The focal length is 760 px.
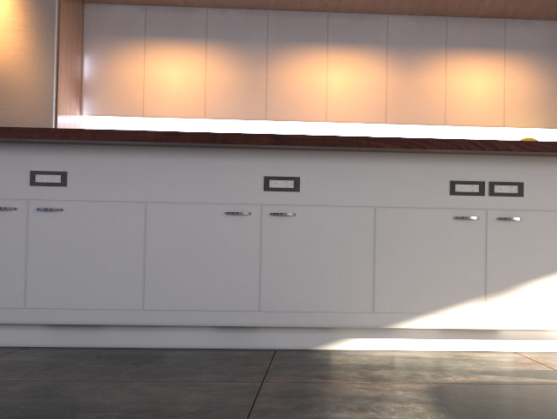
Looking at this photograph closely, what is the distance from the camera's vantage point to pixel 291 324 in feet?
11.3

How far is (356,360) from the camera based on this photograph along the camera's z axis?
309 cm

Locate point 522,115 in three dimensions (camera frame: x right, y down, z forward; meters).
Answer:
(2.00, -0.77, 6.10)

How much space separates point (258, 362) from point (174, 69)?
3.75 m

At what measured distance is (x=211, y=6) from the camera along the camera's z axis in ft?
20.5

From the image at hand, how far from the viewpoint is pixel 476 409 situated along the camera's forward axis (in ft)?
6.66

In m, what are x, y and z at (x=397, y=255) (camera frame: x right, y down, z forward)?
(0.54, 0.21, 3.43)

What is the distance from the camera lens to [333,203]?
136 inches

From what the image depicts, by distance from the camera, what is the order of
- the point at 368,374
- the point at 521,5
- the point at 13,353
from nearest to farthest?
the point at 368,374
the point at 13,353
the point at 521,5

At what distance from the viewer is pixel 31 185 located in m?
3.52

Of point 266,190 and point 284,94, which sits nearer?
point 266,190

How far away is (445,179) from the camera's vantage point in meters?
3.44

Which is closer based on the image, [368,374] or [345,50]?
[368,374]

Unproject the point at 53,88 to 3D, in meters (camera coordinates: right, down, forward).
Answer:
(-1.60, -0.86, 5.68)

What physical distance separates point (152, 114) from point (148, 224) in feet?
9.50

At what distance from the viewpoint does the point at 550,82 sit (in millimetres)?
6114

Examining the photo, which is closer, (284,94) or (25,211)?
(25,211)

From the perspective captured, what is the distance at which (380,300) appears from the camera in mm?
3419

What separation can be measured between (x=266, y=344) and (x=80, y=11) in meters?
3.81

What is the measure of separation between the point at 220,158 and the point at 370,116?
2.89 metres

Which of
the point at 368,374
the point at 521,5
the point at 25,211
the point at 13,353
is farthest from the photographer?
the point at 521,5

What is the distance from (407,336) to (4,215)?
189cm

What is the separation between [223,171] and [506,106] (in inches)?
135
